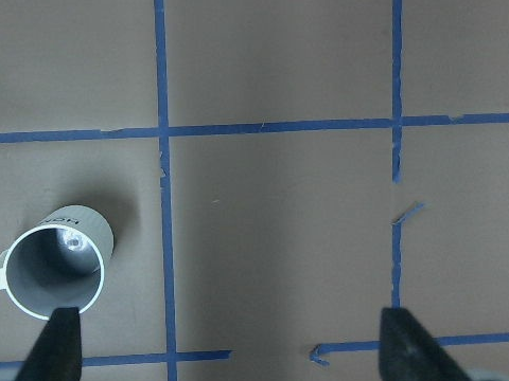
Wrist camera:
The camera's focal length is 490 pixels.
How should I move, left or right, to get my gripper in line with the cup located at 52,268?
Left.
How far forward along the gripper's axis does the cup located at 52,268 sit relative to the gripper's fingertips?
Roughly 32.9 centimeters.
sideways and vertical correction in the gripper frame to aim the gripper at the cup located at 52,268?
Left: 15.3 centimeters, down: 10.7 centimeters.
